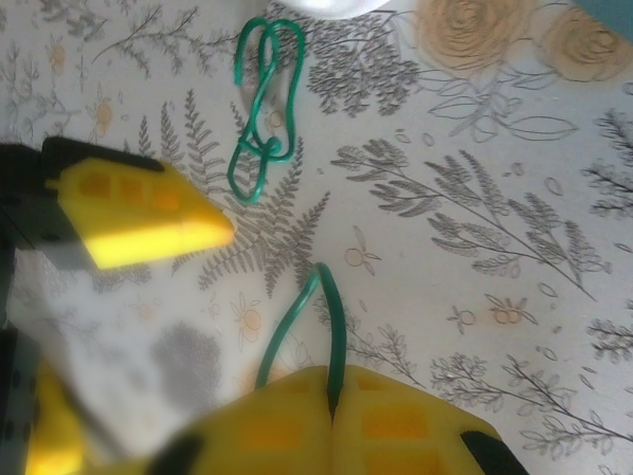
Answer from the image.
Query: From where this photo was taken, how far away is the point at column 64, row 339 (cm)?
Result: Approximately 29.7 cm.
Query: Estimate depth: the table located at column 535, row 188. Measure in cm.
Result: Approximately 14.3 cm.
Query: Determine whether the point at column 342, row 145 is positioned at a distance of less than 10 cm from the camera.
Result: No.
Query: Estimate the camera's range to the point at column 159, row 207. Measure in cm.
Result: Approximately 15.0 cm.
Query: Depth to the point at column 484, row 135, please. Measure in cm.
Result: Approximately 14.9 cm.
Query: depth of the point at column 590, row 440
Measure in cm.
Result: Approximately 14.4 cm.
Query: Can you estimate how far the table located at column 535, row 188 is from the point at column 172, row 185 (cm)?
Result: Approximately 13.2 cm.
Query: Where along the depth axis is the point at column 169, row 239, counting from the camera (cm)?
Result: Approximately 16.3 cm.
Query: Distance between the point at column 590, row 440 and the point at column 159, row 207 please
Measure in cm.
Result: Approximately 17.5 cm.
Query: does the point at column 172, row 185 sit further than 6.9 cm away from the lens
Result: Yes.
